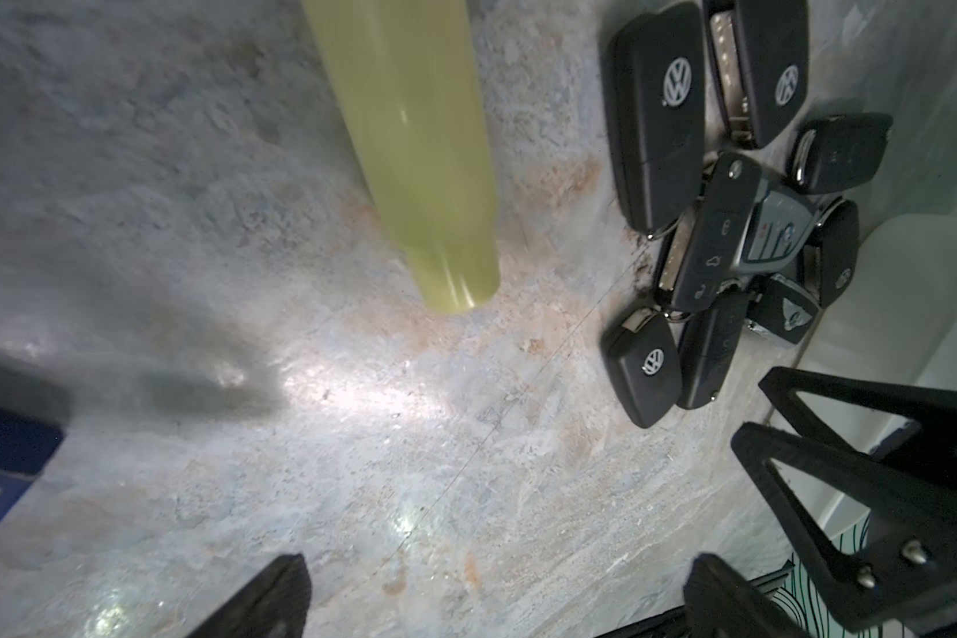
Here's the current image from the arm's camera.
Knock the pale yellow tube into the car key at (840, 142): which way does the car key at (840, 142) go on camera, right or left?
right
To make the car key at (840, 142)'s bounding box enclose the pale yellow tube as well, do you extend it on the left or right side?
left
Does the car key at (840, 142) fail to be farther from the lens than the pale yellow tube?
no
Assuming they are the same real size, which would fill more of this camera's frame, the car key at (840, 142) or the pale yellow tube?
the pale yellow tube
